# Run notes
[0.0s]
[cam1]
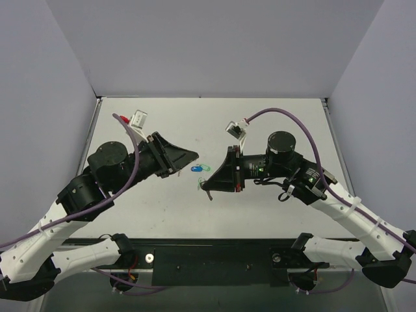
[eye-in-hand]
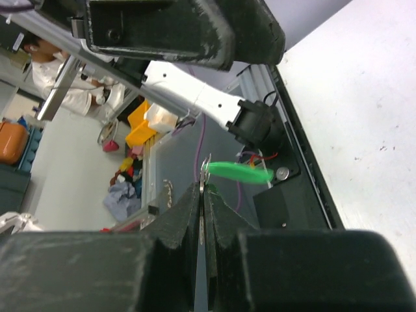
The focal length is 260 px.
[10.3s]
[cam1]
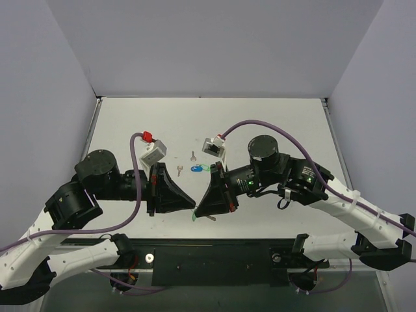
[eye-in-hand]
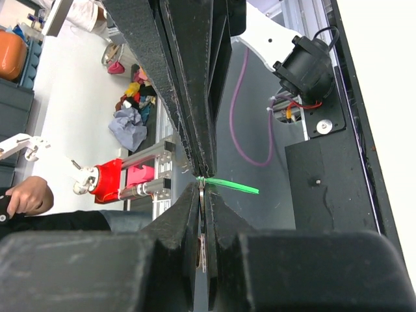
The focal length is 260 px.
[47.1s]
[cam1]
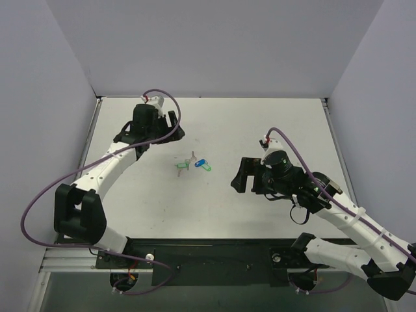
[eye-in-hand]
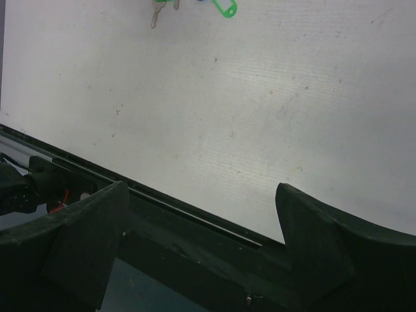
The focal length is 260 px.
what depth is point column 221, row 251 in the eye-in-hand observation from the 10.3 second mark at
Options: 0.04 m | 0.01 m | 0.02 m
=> 0.04 m
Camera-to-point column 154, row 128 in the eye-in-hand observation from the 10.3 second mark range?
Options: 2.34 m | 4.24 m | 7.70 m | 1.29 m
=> 2.34 m
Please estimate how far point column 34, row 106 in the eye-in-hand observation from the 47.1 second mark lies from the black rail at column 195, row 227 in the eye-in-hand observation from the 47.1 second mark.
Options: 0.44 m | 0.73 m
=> 0.44 m
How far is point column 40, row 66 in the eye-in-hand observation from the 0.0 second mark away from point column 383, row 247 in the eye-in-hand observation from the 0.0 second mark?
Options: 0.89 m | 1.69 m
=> 1.69 m
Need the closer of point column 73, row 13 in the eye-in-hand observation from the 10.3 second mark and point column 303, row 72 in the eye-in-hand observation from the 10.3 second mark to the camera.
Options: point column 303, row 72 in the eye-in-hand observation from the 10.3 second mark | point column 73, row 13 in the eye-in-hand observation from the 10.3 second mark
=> point column 303, row 72 in the eye-in-hand observation from the 10.3 second mark
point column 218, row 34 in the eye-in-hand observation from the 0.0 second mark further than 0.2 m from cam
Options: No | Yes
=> No
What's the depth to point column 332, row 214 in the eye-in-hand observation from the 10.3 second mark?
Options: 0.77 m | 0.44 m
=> 0.44 m
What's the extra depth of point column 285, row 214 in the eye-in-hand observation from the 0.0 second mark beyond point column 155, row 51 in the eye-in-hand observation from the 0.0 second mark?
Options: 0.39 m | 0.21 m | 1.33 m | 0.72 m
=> 0.39 m
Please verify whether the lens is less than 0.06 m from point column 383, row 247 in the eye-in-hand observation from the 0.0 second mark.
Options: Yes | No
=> Yes
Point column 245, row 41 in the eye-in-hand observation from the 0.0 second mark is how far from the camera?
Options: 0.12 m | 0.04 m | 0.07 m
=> 0.12 m
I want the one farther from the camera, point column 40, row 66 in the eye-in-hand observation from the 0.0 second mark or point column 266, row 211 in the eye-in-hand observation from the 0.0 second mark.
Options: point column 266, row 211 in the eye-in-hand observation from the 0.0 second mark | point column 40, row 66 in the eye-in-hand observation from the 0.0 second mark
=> point column 40, row 66 in the eye-in-hand observation from the 0.0 second mark
